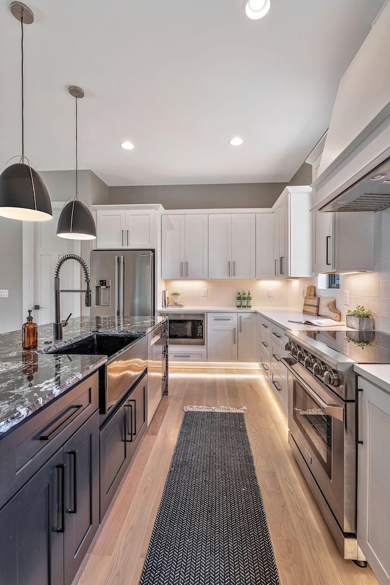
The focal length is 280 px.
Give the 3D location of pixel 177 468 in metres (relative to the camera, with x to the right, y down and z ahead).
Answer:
(-0.12, 1.20, 1.92)

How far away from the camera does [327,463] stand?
140 centimetres

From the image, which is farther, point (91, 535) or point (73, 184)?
point (73, 184)

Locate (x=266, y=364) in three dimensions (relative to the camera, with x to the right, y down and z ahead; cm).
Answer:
(86, 86, 337)

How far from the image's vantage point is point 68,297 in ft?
13.1

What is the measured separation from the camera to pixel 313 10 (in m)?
1.65

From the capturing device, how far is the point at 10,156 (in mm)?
3650

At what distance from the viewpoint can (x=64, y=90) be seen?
2383mm

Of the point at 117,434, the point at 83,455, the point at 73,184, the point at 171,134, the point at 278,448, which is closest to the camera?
the point at 83,455

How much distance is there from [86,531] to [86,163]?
3955 mm

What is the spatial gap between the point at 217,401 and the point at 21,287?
127 inches

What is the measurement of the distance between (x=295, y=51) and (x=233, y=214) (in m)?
2.39

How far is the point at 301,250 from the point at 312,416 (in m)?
2.12

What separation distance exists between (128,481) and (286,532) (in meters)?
0.97

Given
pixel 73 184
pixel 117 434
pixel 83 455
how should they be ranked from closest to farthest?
pixel 83 455 < pixel 117 434 < pixel 73 184

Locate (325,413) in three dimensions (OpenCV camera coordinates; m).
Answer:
(0.64, 0.59, 1.38)

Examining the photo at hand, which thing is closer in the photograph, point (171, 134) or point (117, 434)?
point (117, 434)

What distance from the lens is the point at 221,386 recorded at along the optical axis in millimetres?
3553

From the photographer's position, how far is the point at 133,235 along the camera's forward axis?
4129mm

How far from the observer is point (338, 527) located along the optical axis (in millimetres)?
1294

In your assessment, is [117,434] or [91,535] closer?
[91,535]

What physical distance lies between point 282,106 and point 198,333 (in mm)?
2817

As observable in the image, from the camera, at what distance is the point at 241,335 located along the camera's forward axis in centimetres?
401
